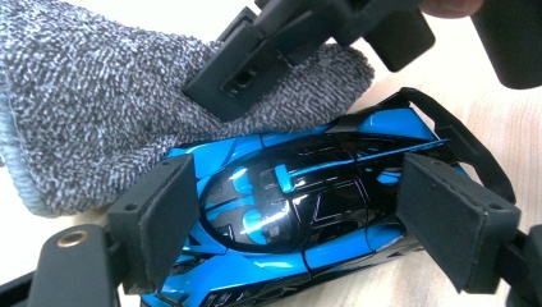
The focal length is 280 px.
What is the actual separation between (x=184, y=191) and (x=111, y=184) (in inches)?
1.80

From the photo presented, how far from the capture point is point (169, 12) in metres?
0.23

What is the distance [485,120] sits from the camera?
6.98 inches

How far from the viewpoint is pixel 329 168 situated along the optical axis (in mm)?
94

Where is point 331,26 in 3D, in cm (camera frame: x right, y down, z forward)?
(1.8, -3.8, 8.2)

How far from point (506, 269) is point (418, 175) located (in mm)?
30

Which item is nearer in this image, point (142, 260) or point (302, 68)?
point (142, 260)

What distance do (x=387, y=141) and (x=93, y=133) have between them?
112 millimetres

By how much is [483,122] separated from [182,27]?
0.741 feet

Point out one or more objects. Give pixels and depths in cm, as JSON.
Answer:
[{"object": "blue toy car", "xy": [301, 216], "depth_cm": 8.7}]

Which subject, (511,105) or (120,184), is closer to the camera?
(120,184)

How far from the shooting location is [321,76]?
0.12m

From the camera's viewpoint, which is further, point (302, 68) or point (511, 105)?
point (511, 105)

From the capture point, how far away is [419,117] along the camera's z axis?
0.12 m

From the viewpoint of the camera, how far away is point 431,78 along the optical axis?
20.0 centimetres

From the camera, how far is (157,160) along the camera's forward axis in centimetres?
11.4

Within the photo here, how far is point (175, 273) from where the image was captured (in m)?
0.08

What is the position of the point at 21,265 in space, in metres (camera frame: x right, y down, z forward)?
(-0.097, 0.043, 0.107)
